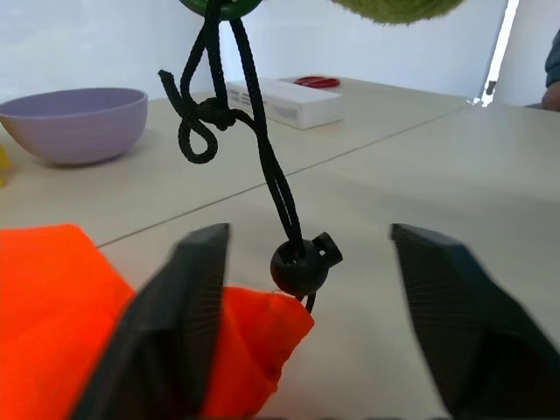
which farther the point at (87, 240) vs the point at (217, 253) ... The point at (87, 240).
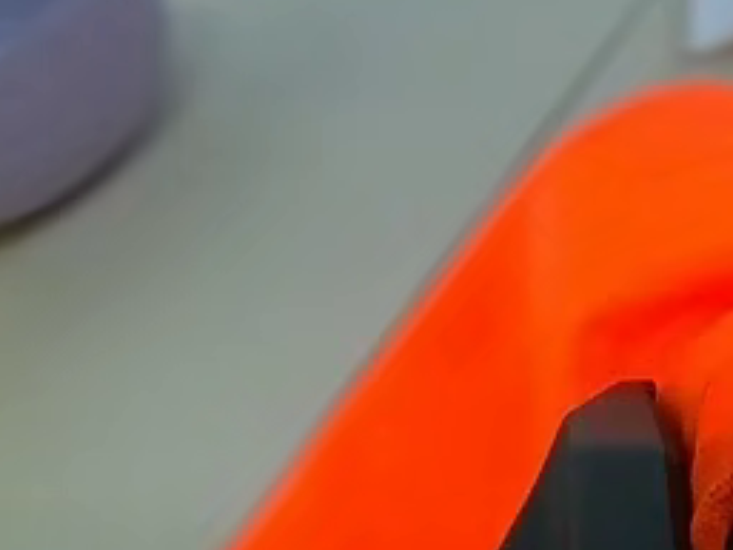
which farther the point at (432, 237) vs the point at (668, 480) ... The point at (432, 237).
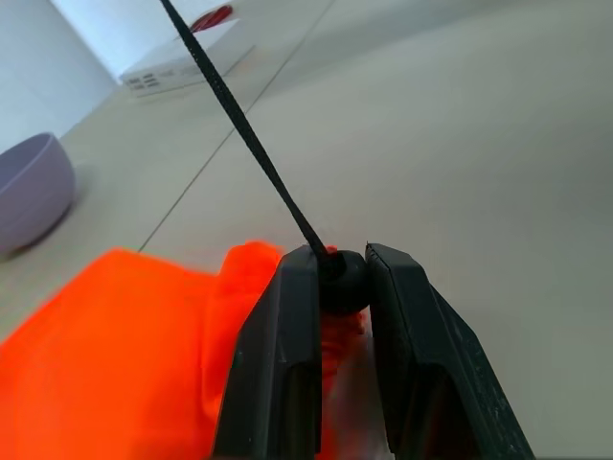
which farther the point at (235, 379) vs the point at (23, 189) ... The point at (23, 189).
